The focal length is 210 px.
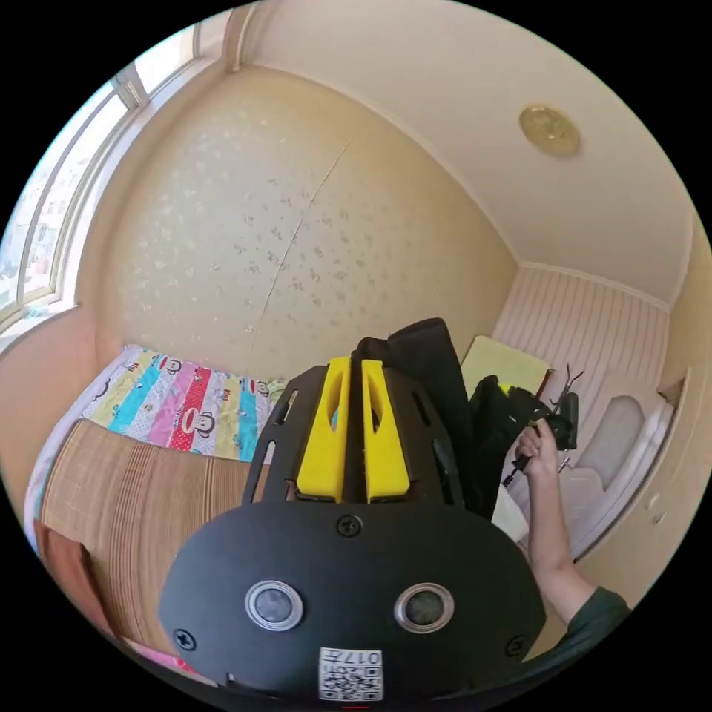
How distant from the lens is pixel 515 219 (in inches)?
75.91

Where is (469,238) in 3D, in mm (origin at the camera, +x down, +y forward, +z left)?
(-1615, 2195, -1411)

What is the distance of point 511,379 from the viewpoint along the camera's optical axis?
7.485 feet

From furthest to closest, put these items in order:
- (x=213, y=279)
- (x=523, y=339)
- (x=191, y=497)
(x=523, y=339) > (x=213, y=279) > (x=191, y=497)

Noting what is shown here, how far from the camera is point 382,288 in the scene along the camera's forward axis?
6.593 ft

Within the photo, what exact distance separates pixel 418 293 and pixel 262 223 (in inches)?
67.08

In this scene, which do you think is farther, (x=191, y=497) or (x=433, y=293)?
(x=433, y=293)

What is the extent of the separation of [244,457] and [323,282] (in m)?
1.49

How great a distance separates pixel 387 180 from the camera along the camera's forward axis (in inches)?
61.58

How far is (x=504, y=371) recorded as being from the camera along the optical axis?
2.39 m

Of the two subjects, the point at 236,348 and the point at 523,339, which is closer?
the point at 236,348

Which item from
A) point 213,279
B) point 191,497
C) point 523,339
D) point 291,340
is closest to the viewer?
point 191,497

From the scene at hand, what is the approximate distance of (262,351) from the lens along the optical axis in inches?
68.25

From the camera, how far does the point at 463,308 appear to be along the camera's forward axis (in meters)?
2.58

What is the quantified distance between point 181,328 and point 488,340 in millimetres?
3610

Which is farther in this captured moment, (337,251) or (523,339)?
(523,339)

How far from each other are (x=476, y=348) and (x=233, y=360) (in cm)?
308.3

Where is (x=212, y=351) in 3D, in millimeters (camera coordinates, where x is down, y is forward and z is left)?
(-108, 1528, 1260)

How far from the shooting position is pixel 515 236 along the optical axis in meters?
2.24

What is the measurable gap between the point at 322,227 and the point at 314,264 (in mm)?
337

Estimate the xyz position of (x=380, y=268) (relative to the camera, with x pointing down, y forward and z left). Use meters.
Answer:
(-0.934, 1.914, -0.199)

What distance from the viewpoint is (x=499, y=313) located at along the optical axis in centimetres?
299.2

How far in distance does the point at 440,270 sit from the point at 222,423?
101.71 inches
